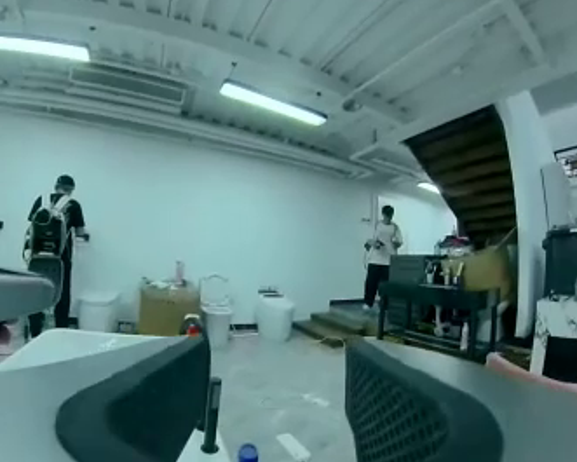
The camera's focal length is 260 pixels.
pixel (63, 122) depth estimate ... 252.1 cm
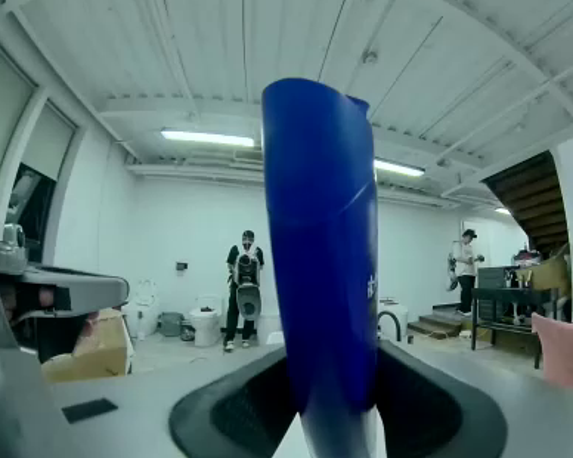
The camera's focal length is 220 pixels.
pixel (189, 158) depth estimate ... 367.3 cm
